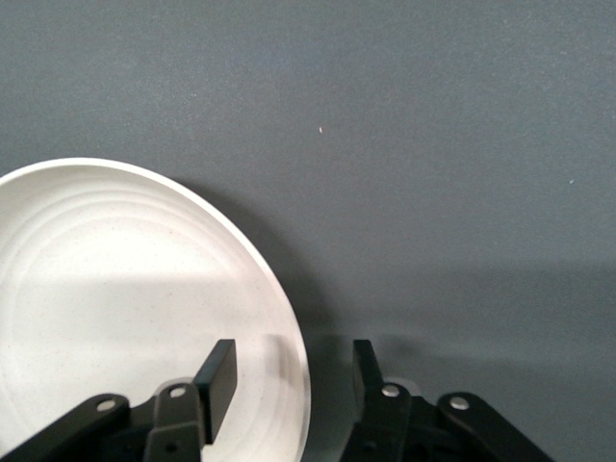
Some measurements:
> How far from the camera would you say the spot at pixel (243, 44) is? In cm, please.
Approx. 17.1 cm
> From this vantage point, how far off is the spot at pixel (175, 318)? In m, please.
Approx. 0.188 m
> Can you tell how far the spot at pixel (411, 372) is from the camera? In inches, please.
Approx. 7.0 in
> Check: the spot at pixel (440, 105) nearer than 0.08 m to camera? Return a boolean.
False
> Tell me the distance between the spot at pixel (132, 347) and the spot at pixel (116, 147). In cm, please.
Approx. 10.4 cm
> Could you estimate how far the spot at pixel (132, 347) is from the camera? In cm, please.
Approx. 19.4 cm
